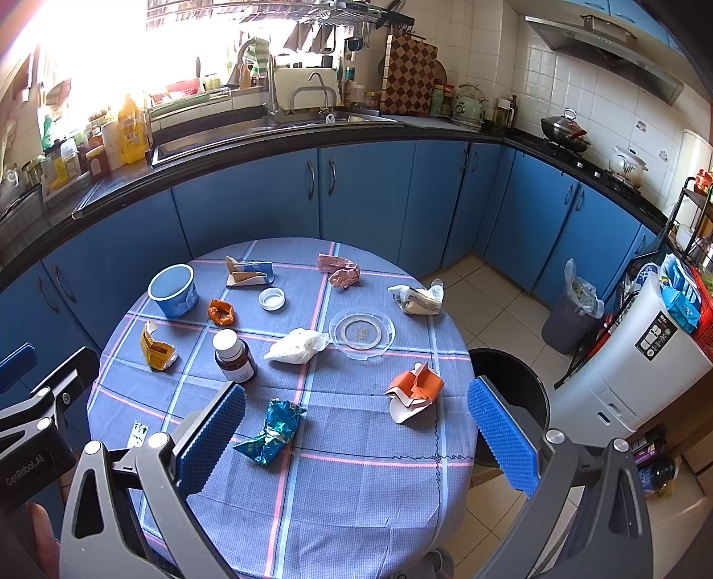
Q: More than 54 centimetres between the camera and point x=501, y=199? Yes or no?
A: yes
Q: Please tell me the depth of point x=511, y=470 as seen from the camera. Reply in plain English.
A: The camera is 6.7 centimetres from point x=511, y=470.
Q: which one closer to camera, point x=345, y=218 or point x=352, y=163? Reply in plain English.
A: Point x=352, y=163 is closer to the camera.
